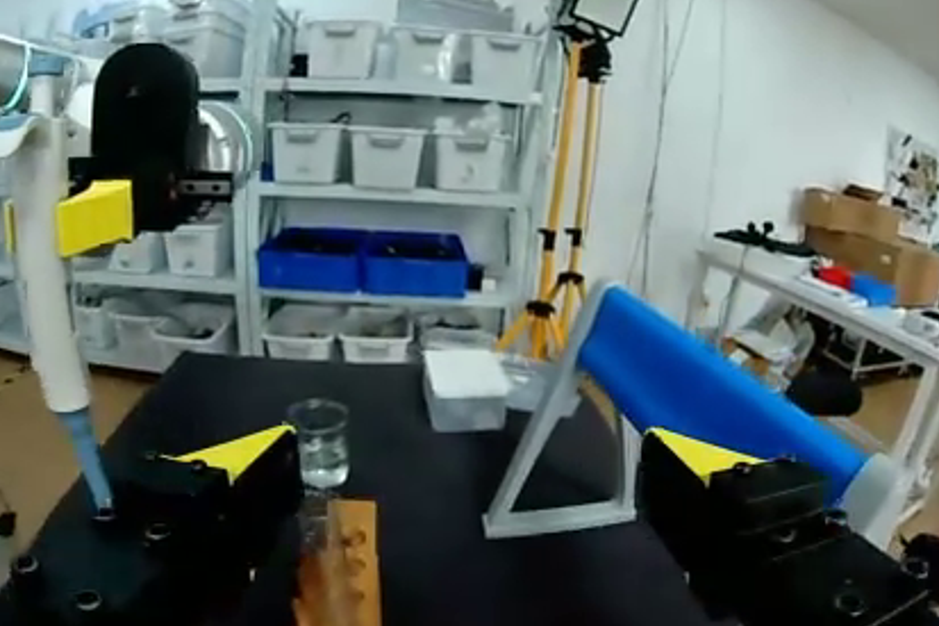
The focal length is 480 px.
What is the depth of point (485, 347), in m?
2.17
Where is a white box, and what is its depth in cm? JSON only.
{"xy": [385, 153], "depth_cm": 172.8}
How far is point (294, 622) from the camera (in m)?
0.29
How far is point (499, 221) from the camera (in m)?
2.46
